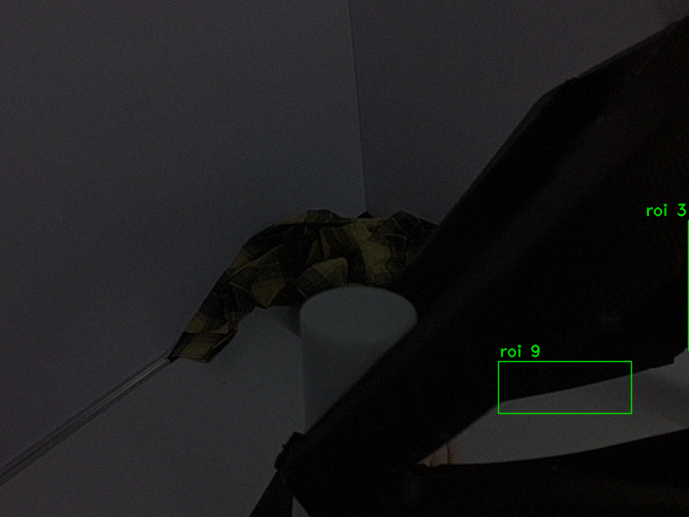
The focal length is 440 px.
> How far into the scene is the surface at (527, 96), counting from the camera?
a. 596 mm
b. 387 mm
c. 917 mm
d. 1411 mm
a
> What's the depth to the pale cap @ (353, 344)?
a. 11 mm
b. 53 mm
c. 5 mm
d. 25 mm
b
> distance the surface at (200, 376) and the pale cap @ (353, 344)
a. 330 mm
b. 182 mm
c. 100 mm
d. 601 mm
d
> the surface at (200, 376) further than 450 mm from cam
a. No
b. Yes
b
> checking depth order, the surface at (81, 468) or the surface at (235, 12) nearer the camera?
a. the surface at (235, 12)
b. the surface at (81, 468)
b
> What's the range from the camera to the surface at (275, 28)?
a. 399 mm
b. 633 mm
b
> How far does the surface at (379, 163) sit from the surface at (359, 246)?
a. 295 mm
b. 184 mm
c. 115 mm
a
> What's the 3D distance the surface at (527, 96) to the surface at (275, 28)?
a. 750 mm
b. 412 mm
b
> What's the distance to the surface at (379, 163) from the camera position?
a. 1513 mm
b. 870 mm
b
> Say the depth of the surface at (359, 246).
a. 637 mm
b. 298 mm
a
